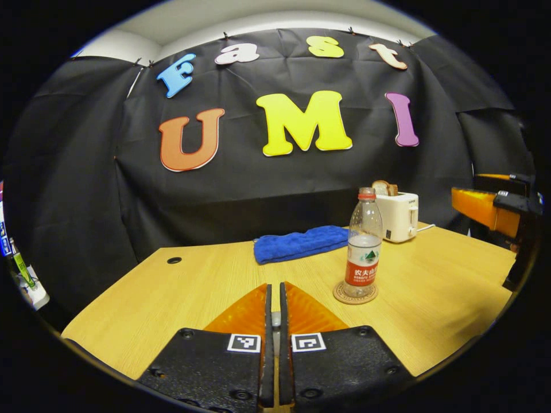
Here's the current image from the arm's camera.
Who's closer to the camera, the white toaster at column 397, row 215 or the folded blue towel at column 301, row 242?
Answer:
the white toaster
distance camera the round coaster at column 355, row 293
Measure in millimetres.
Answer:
269 mm
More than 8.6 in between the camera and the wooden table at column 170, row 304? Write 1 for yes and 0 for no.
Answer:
1
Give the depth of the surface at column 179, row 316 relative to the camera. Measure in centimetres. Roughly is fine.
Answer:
25 cm
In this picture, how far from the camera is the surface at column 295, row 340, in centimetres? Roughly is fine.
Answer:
6 cm
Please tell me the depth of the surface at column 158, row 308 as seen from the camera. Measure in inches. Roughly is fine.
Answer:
10 in
